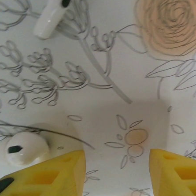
In the robot's wrist image, does the tool tip move up or down to aim at the stemmed earbud at (53,11)?
up
Does reaching the rounded earbud at (23,148) mean moving the hand left or right?
left
Please tell me how far I should go up or down in the gripper frame to center on the rounded earbud at (23,148). (in cm) Positive means down.
-1.2
